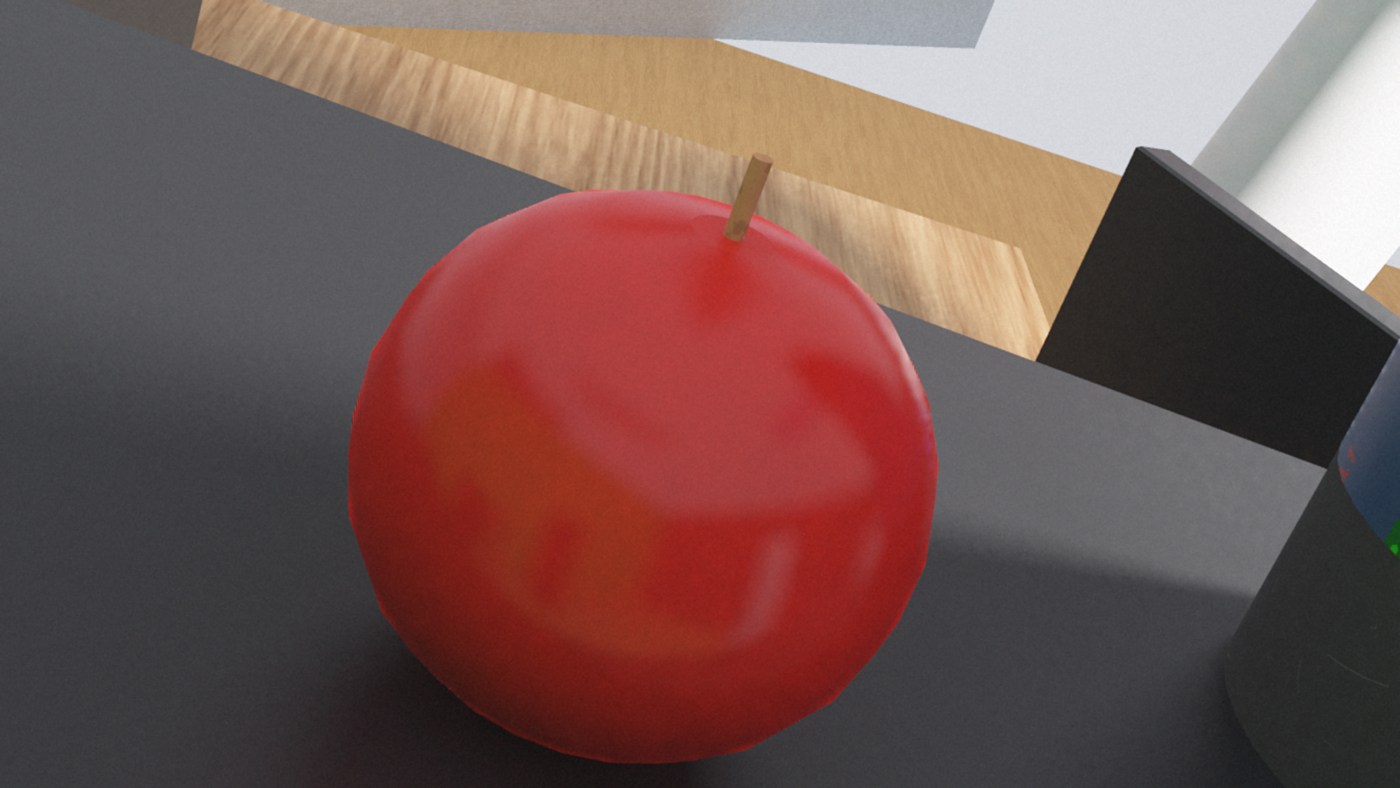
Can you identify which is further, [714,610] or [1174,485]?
[1174,485]

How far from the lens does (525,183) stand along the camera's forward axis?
1.299 feet

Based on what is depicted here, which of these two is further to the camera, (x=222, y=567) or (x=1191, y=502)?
(x=1191, y=502)

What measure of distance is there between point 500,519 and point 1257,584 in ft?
0.614

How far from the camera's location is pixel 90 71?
1.220ft

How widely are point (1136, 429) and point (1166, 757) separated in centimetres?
11.6

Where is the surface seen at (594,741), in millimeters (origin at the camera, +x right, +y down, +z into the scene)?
(-12, 39, 221)

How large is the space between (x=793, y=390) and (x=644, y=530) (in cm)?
2.3

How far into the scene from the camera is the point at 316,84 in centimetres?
124.7

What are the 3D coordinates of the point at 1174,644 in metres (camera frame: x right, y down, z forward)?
(0.078, 0.041, 0.318)

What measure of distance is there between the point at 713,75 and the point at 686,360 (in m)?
4.388

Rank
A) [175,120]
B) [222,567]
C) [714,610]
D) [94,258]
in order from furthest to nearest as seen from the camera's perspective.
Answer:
[175,120], [94,258], [222,567], [714,610]

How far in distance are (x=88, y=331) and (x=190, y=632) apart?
2.80 inches

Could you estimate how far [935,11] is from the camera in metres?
5.350

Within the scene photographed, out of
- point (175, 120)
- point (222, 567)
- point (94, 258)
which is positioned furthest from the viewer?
point (175, 120)

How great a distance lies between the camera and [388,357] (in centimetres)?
22.3

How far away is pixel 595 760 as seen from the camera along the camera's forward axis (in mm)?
242

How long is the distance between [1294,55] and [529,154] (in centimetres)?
65.4

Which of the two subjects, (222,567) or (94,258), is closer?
(222,567)

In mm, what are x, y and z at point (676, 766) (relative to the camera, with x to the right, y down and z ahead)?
(-3, 47, 246)

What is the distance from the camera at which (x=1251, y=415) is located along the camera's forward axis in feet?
1.781

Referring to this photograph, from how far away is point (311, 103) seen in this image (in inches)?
15.54

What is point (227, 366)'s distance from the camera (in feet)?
0.965
